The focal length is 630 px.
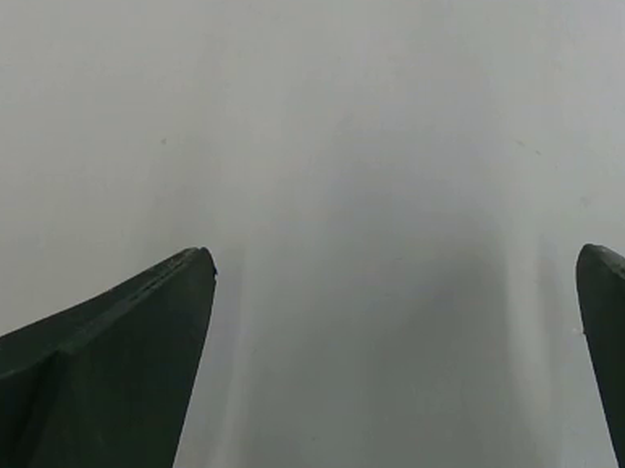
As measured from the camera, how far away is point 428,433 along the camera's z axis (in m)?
0.17

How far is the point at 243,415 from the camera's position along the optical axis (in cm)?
17.9

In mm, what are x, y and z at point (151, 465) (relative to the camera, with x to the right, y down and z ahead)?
(-29, 41, 121)

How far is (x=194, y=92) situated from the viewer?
21.4 centimetres

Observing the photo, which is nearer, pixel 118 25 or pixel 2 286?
pixel 2 286

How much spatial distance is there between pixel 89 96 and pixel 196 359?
0.12 metres

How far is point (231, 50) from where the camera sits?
218 mm

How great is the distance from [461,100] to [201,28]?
9.5cm

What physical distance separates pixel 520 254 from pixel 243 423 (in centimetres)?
9.1

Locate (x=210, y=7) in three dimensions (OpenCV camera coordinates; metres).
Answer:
(-0.036, -0.081, 0.225)

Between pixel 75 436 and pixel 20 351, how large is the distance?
1.4 centimetres

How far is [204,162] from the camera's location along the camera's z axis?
0.673 ft

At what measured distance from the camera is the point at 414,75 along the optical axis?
0.674 ft

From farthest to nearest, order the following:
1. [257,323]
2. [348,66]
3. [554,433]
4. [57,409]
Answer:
[348,66]
[257,323]
[554,433]
[57,409]

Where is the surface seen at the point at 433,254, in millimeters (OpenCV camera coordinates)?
(36, 6, 185)

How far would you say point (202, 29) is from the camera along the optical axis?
0.22 metres

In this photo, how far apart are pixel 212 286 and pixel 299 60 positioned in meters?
0.09

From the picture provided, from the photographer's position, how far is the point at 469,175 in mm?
192

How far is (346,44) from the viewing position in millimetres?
213

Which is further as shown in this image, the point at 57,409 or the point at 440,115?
the point at 440,115

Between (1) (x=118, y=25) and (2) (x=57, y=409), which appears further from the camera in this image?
(1) (x=118, y=25)

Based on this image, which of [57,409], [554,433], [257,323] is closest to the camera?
[57,409]

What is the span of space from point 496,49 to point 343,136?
0.06 metres
